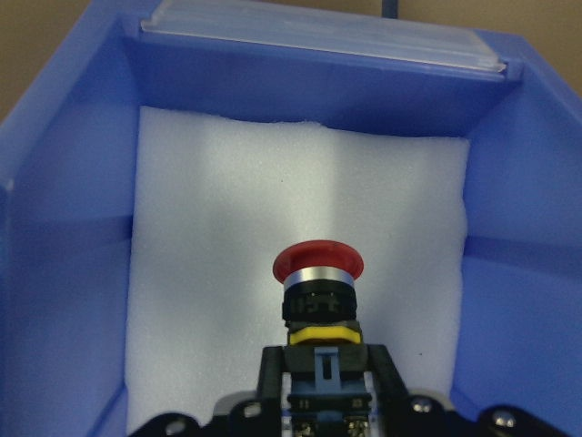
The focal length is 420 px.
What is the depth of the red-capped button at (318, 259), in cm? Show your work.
True size ≈ 3.5 cm
Edge pixels: (274, 262), (361, 258)
Size in the image = √((361 - 274)² + (262 - 258)²) = 87 px
Depth = focal length · true size / size in the image = 420 · 3.5 / 87 = 16.9 cm
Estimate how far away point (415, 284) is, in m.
0.23
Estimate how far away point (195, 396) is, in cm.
22.0
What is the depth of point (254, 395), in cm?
12.1
